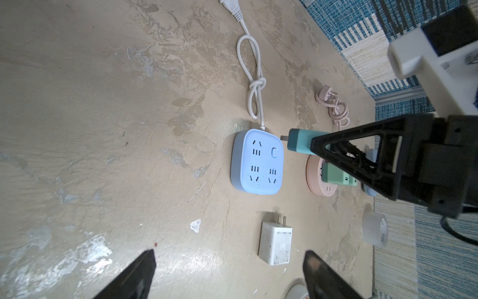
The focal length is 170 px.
Input: Rotating the picture 90 degrees counterclockwise, which would sit farther left, the round pink power strip or the white adapter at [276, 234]?
Output: The round pink power strip.
Input: Turning the photo upside down by flipping it top to bottom, on which side would the round pink power strip appear, right or left?
Output: Right.
Input: In a horizontally flipped print of this photo, which half, right or left, should you tell a friend to check for the round pink power strip?
Output: Left.
